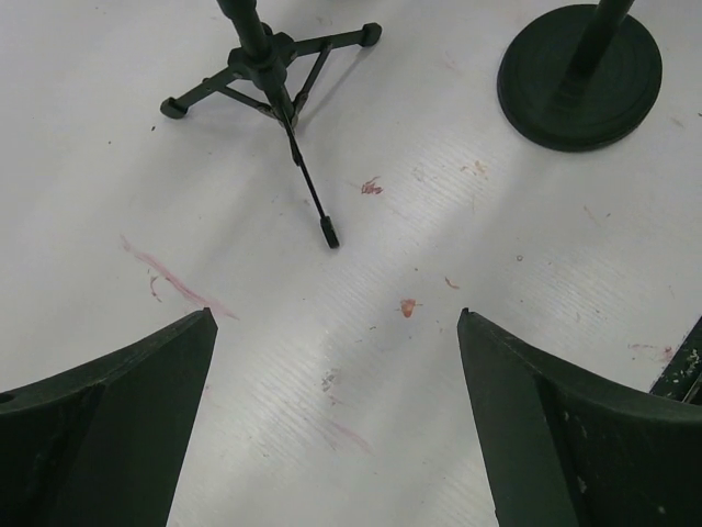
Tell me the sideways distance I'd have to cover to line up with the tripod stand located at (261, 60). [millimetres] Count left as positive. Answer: 47
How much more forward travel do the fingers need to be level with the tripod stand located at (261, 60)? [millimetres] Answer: 172
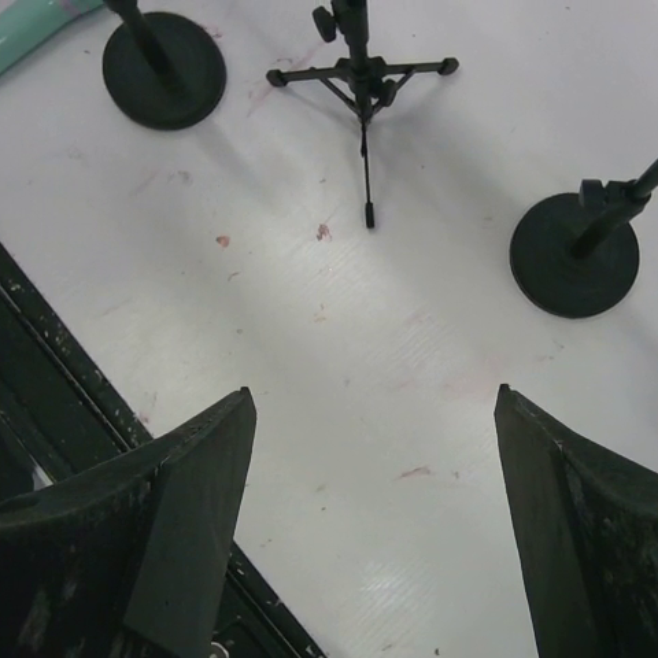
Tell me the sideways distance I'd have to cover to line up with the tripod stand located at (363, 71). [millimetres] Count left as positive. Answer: 17
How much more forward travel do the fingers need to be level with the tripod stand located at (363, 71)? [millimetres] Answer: 348
